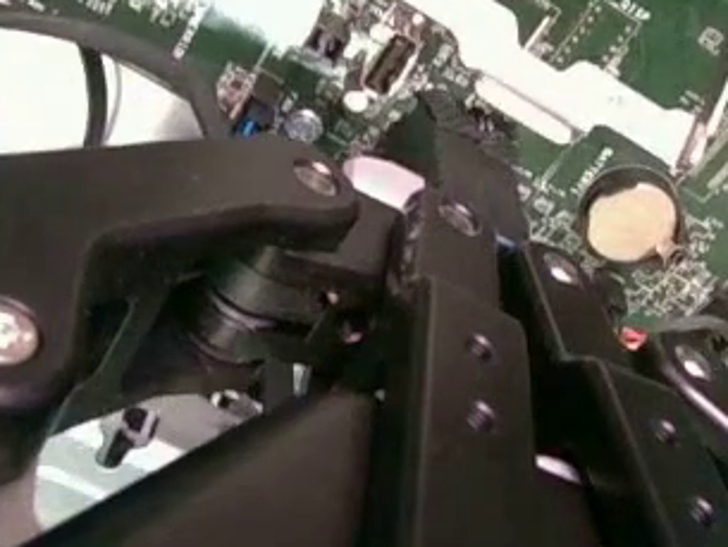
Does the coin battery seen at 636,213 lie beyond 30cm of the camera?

no

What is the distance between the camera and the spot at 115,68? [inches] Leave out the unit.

8.4

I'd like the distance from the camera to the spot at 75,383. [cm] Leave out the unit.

7.2

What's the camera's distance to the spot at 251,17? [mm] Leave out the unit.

192

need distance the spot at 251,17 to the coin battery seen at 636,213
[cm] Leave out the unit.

9.1

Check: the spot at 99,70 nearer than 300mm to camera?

yes

